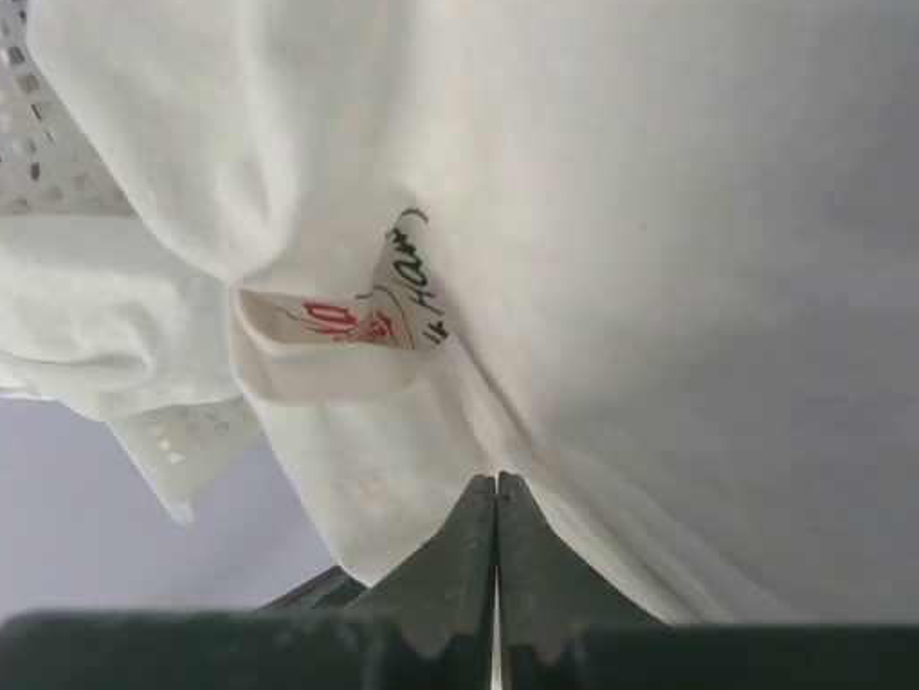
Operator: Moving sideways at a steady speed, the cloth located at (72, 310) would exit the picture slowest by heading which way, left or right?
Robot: Right.
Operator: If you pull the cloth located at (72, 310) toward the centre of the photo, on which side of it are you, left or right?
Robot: Right.
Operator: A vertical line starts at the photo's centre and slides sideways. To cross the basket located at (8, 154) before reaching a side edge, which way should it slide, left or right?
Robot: Left.
